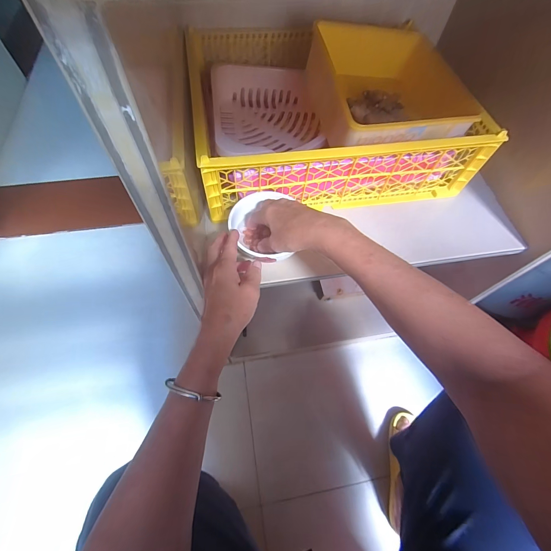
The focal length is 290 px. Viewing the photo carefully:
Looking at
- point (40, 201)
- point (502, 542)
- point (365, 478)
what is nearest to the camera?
point (502, 542)

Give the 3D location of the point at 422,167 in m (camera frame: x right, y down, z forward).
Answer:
(0.244, -0.180, 0.476)

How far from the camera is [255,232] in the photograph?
17.28 inches

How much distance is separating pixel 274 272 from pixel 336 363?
0.429 meters

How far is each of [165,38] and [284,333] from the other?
67.4 centimetres

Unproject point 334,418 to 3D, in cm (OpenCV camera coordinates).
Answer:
(14.6, 35.4, 71.1)

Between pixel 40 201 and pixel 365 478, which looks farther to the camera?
pixel 40 201

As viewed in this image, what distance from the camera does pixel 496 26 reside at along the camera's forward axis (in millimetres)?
547

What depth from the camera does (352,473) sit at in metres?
0.658

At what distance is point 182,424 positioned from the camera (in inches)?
10.40

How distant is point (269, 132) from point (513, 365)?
0.526 meters

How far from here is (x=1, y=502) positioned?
607 mm

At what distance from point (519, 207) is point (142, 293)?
0.931 meters

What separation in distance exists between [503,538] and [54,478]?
0.861 metres

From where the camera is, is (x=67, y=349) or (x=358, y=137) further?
(x=67, y=349)

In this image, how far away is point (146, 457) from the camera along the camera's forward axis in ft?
0.805

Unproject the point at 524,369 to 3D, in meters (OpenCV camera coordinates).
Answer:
(0.183, 0.069, 0.211)

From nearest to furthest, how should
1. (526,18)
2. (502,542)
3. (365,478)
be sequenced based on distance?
(502,542) < (526,18) < (365,478)

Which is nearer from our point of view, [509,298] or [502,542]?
[502,542]

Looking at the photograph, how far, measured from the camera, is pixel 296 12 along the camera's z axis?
53.6 centimetres

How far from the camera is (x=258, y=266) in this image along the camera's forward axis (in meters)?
0.363

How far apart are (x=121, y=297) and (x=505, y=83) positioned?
1036 mm

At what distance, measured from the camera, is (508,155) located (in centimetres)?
57.7
